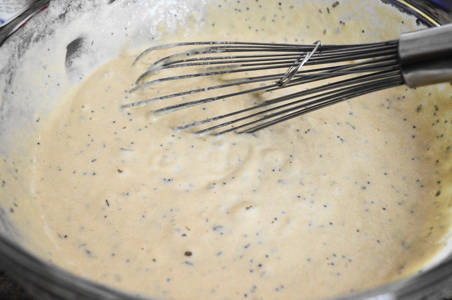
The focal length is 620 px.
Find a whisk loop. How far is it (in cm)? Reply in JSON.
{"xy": [265, 78], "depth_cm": 30.2}
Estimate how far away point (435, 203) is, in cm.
29.5
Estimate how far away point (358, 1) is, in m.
0.36
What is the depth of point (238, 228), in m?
0.28
